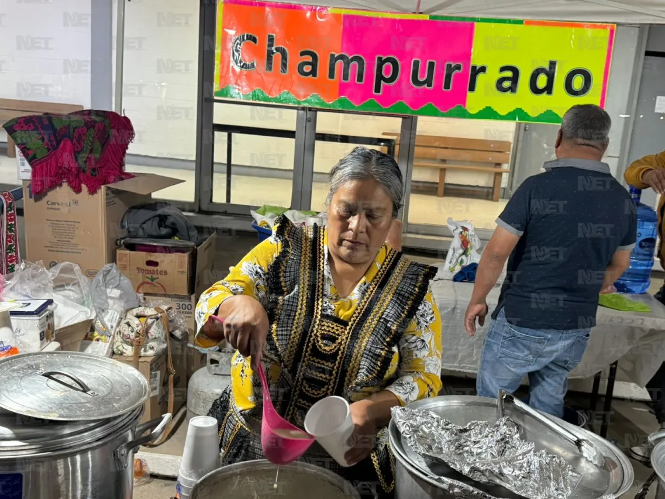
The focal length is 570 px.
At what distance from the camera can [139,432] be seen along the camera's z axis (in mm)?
1136

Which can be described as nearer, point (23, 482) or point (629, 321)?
point (23, 482)

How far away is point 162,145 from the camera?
568 centimetres

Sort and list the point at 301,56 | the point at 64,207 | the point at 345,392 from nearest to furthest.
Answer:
the point at 345,392 < the point at 64,207 < the point at 301,56

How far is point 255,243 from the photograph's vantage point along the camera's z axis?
187 inches

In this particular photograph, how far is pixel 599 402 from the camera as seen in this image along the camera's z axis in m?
3.56

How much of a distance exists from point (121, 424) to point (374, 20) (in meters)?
3.37

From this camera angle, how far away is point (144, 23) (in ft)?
16.5

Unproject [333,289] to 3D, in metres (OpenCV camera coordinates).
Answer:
(0.00, 0.10, 1.44)

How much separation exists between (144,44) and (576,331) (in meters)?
4.37

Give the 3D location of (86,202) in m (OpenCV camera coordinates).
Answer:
(-1.34, -0.26, 3.13)

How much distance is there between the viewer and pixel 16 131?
3.01m

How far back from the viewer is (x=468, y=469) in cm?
93

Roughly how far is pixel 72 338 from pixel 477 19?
3.07m

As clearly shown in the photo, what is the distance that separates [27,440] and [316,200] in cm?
399

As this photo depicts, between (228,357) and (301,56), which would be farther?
(301,56)

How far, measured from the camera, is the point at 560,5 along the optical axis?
9.00 feet

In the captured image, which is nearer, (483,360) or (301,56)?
(483,360)

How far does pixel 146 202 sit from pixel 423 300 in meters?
2.60

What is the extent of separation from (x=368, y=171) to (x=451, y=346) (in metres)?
1.86

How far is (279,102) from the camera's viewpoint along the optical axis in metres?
3.96

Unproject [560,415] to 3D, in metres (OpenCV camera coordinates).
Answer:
(1.03, 0.76, 2.57)

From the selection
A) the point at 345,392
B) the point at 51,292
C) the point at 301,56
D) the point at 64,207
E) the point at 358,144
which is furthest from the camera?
the point at 358,144
